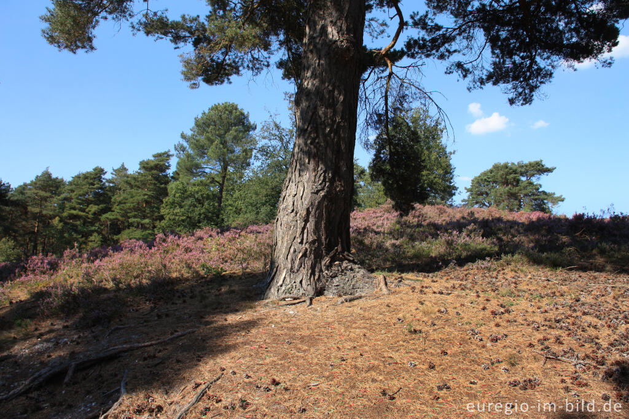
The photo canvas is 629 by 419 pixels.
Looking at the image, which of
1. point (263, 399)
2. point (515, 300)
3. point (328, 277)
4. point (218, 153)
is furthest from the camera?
point (218, 153)

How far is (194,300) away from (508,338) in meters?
4.60

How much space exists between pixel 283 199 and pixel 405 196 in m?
4.70

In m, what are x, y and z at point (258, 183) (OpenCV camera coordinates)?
(-5.30, -2.46, 31.38)

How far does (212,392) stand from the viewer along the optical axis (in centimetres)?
283

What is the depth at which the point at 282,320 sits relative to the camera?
169 inches

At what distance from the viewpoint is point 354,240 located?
873 centimetres

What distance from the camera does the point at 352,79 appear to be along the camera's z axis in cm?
563

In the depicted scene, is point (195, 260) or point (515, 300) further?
point (195, 260)

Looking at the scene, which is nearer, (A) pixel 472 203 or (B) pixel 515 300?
(B) pixel 515 300

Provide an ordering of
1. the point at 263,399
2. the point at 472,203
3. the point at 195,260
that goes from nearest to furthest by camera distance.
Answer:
the point at 263,399, the point at 195,260, the point at 472,203

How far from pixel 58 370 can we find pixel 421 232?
8.14 meters

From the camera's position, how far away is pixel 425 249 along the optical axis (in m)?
7.88

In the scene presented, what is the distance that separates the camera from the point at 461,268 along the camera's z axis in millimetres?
6445

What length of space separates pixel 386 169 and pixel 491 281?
4.33 m

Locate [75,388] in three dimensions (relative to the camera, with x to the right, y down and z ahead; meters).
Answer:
(-2.38, 1.79, 3.32)

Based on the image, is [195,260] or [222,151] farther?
[222,151]

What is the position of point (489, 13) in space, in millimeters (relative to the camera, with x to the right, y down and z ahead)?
(4363, -4884, 8305)

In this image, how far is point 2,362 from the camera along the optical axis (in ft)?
13.2

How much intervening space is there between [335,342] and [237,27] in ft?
24.7

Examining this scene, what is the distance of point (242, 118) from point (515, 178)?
3642 centimetres

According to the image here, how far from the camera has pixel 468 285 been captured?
5.25 meters

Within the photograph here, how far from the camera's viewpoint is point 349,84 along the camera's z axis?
18.4 feet
